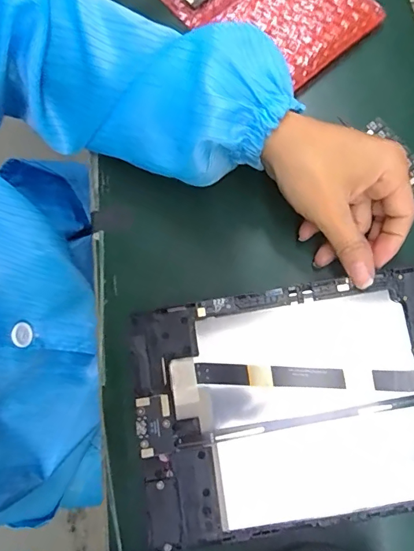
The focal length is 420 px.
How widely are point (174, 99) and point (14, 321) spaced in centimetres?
20.9

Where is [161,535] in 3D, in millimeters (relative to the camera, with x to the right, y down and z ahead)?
(-27, 156, 245)

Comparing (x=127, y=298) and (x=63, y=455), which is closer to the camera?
(x=127, y=298)

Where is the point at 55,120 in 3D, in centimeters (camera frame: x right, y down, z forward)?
(-10.7, -11.1, 33.8)

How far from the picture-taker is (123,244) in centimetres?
33.1

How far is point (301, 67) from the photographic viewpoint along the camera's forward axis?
0.335m

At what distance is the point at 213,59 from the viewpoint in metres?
0.253

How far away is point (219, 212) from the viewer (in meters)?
0.321

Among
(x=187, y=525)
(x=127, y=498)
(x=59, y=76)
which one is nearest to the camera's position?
(x=187, y=525)

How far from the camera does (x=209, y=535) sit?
0.796 feet

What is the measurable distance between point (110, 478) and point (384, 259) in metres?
0.236

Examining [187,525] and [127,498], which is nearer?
[187,525]

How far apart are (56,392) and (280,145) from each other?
0.942 feet

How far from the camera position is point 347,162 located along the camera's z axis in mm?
247

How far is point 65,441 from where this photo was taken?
0.383 m

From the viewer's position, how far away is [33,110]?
33.6cm

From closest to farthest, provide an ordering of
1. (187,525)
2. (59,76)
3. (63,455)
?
(187,525), (59,76), (63,455)

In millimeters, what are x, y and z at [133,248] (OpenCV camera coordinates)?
(-53, -19, 330)

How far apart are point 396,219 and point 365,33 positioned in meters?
0.172

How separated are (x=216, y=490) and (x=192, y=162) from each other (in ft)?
0.678

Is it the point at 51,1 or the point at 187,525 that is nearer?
the point at 187,525

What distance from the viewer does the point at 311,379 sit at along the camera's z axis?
10.21 inches

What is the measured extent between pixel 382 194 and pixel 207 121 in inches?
4.54
